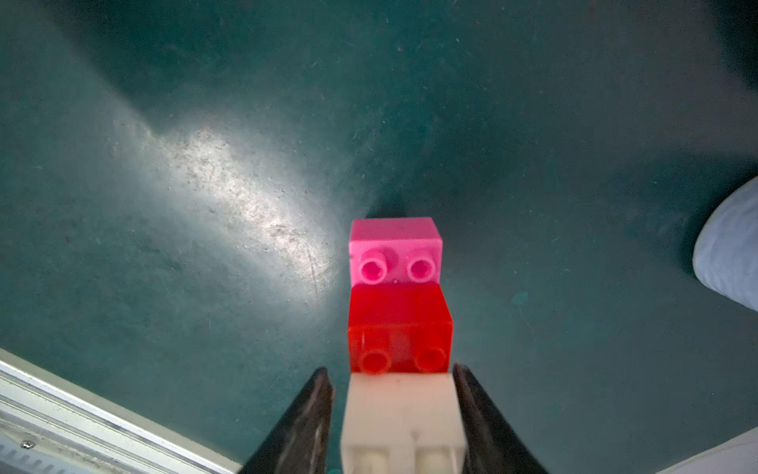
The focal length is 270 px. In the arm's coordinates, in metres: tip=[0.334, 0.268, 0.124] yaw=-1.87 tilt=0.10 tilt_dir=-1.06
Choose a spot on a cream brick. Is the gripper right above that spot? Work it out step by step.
Cream brick: pixel (403, 414)
Spot straight below the gripper: (375, 243)
Offset right in the picture: about 0.004 m
Offset up in the picture: about 0.010 m (measured parallel to the ground, though from here the point appears below the landing spot)
Picture right, in the arm's axes = (cos(yaw), sin(yaw)) = (cos(-1.87), sin(-1.87)) = (-0.295, -0.956)
Picture up, in the arm's axes = (-sin(yaw), cos(yaw)) = (0.956, -0.295)
Move = offset right * picture right + offset up * picture up = 0.004 * (-0.295, -0.956) + 0.010 * (0.956, -0.295) = (0.008, -0.007) m
Goal = tip + move = (0.334, 0.268) + (0.008, -0.007) = (0.342, 0.261) m
Length of the move = sqrt(0.008^2 + (-0.007)^2) = 0.011 m
Lined up (within 0.02 m)? 0.011 < 0.02, so yes
